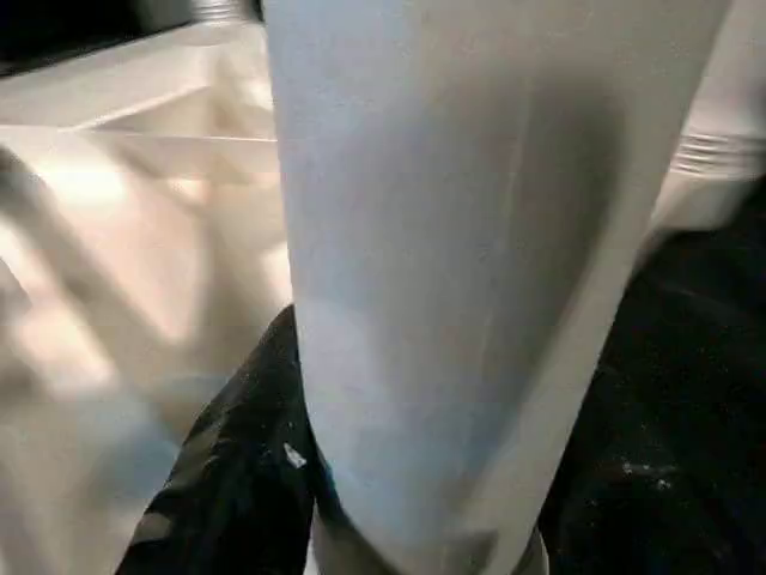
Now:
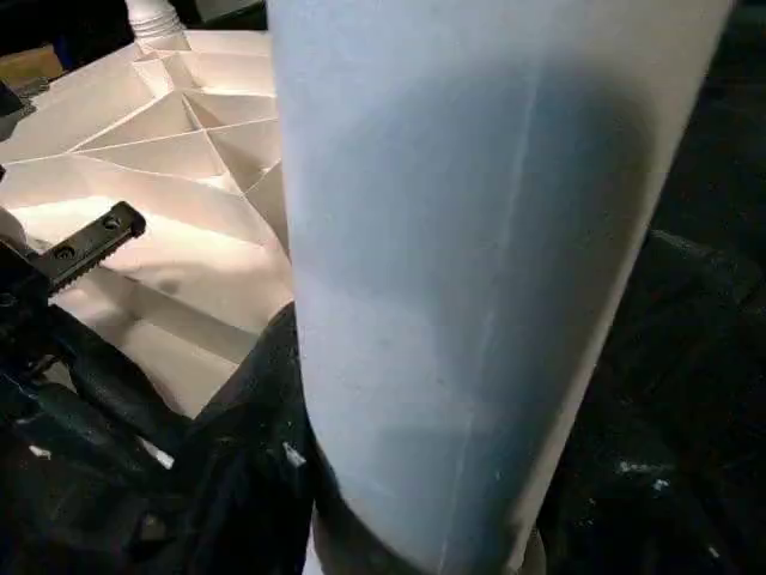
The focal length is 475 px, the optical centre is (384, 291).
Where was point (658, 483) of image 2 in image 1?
on the gripper
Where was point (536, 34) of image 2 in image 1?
moved
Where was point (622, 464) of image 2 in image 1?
on the gripper
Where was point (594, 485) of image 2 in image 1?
on the gripper
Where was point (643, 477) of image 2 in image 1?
on the gripper
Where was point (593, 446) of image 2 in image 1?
on the gripper
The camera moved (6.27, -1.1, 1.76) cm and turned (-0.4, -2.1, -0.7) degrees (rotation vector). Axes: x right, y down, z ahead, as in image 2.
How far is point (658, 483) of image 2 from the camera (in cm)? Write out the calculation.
In image 1: it moves with the camera, so can't triangulate
Depth ≈ 6.3 cm
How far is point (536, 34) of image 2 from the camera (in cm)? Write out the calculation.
In image 1: it moved, so can't triangulate
Depth ≈ 4.0 cm
